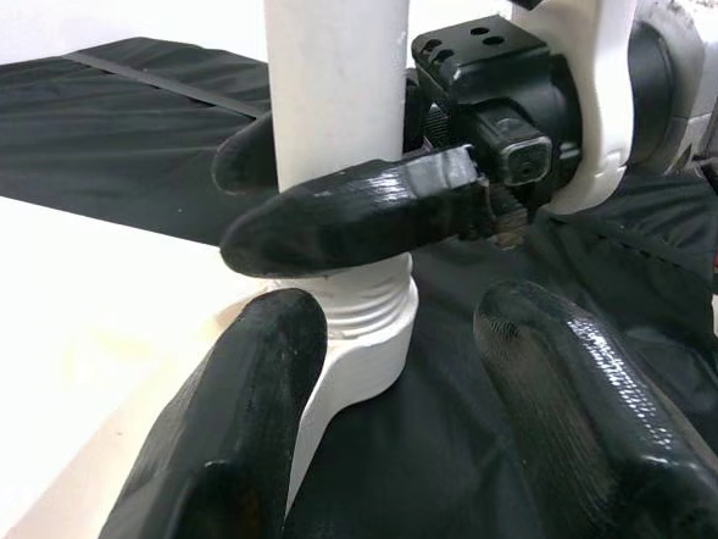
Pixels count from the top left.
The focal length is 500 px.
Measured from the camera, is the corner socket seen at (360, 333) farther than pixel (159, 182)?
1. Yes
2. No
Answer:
2.
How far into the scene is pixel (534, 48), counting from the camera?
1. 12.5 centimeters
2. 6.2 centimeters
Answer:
1.
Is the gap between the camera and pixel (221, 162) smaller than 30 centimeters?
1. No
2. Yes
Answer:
2.
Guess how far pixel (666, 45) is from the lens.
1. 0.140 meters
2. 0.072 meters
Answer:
1.
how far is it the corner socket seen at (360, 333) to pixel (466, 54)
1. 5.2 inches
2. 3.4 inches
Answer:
2.
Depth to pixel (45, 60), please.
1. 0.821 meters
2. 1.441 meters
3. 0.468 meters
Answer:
3.
